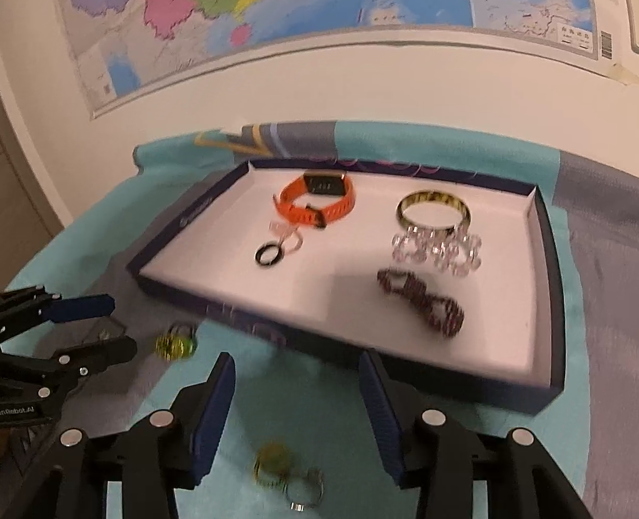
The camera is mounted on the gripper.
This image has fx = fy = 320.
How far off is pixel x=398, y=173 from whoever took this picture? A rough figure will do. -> Along the camera's viewing axis, pixel x=398, y=173 is 27 cm out.
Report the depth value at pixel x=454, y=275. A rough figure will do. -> Pixel x=454, y=275 appears at a camera distance of 20 cm.
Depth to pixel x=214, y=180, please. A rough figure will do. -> Pixel x=214, y=180 lies at roughly 38 cm from the camera.
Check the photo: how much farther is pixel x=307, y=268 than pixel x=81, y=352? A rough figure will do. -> Pixel x=307, y=268 is farther from the camera than pixel x=81, y=352 by 9 cm.
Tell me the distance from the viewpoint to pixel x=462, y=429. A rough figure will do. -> Along the camera's viewing axis, pixel x=462, y=429 is 7 cm out.
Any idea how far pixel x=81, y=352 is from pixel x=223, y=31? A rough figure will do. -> Straight-line distance, pixel x=81, y=352 to pixel x=223, y=31: 41 cm.
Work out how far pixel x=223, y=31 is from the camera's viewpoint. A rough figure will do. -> The depth of pixel x=223, y=31 is 32 cm.
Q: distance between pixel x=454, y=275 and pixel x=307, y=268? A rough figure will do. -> In the real scene, pixel x=454, y=275 and pixel x=307, y=268 are separated by 10 cm, point to point.
